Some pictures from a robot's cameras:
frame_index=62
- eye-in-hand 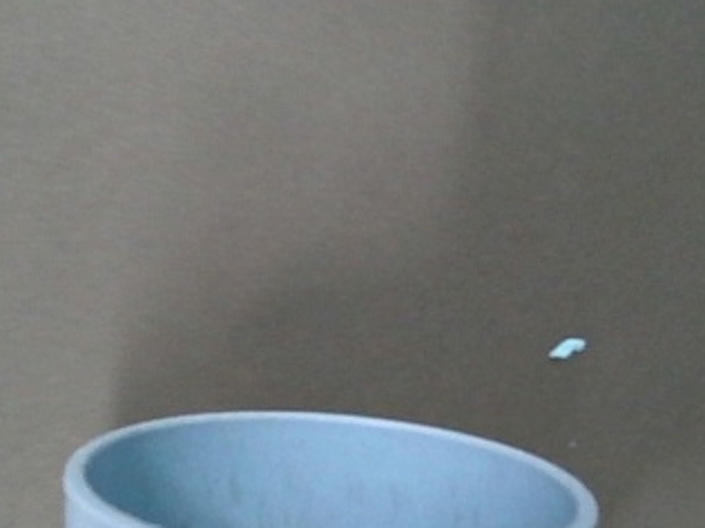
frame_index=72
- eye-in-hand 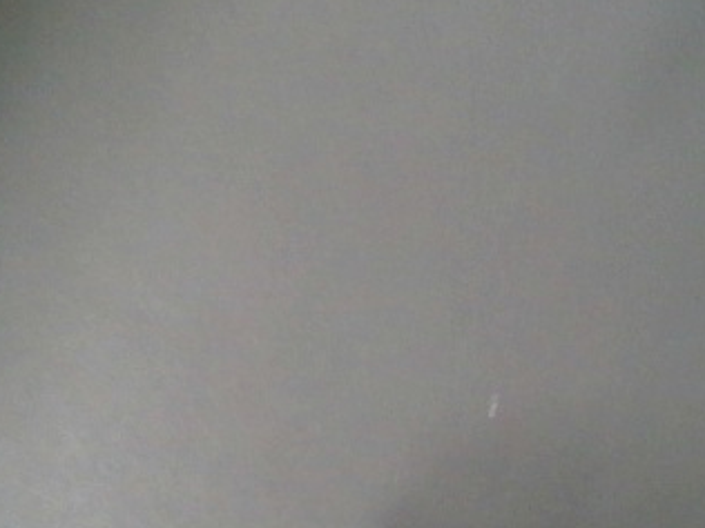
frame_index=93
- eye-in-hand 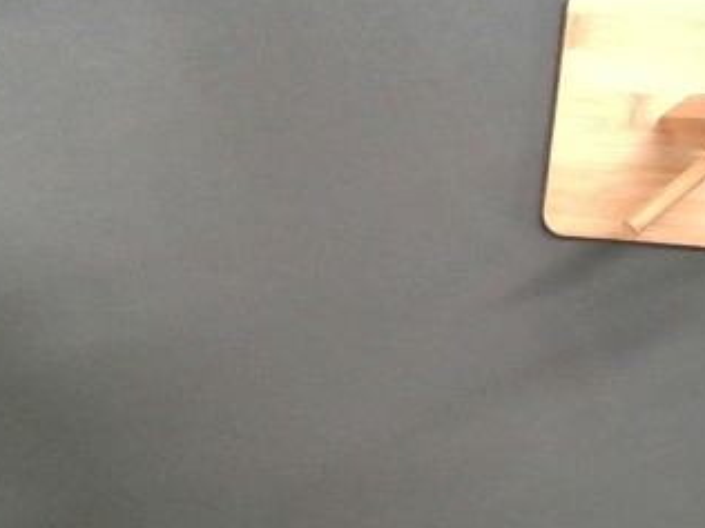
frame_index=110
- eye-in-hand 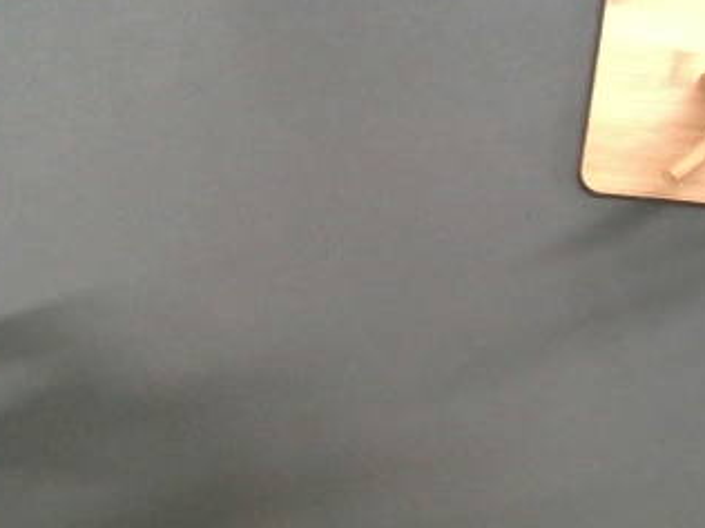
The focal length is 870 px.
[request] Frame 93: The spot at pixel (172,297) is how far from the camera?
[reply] Somewhere near 611 mm.
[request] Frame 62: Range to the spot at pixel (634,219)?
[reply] The spot at pixel (634,219) sits about 183 mm away.
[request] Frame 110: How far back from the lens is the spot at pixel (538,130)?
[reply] The camera is 589 mm from the spot at pixel (538,130).
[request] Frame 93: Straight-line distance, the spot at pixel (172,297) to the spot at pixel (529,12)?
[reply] I get 307 mm.
